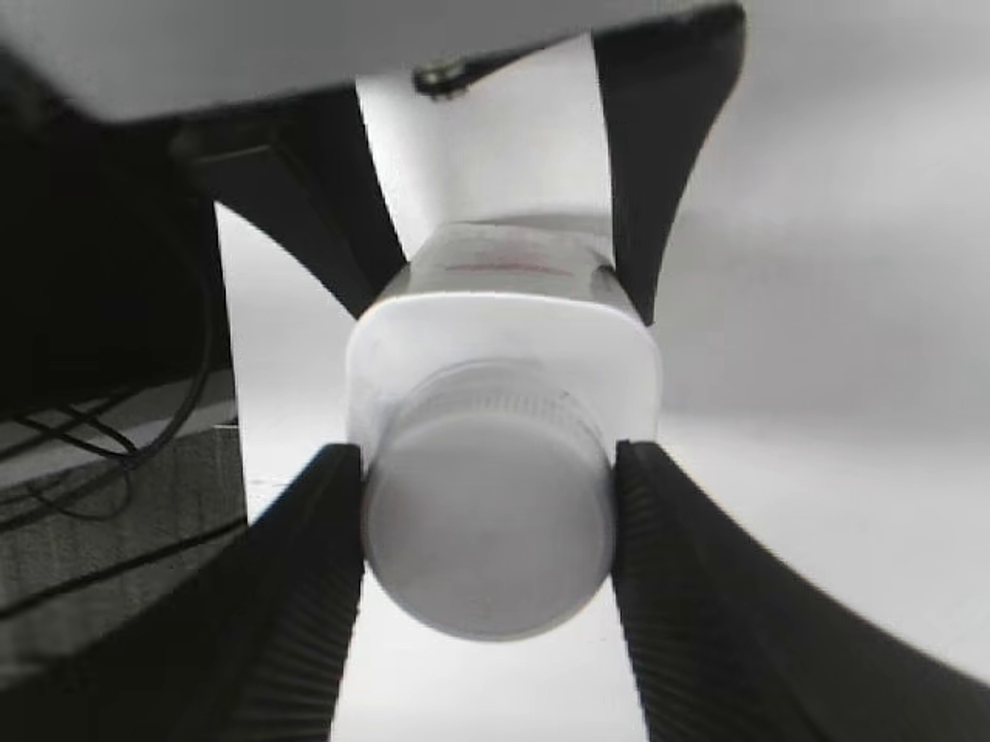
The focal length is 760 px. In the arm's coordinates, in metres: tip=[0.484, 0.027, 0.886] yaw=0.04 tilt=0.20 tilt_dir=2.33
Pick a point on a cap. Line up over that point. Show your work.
Cap: pixel (488, 527)
Going straight down, the gripper lands at: (491, 501)
Offset right in the image ~ 0.000 m
Offset up in the image ~ 0.002 m
Image right, in the arm's axes = (cos(yaw), sin(yaw)) = (cos(0.04), sin(0.04)) = (0.999, 0.040)
Image up, in the arm's axes = (-sin(yaw), cos(yaw)) = (-0.040, 0.999)
Move = offset right * image right + offset up * image up = 0.000 * (0.999, 0.040) + 0.002 * (-0.040, 0.999) = (0.000, 0.002) m
Target = tip + move = (0.484, 0.027) + (0.000, 0.002) = (0.484, 0.029) m
Distance to move = sqrt(0.000**2 + 0.002**2) = 0.002 m
Lined up before the move (within 0.02 m)? 0.002 < 0.02, so yes
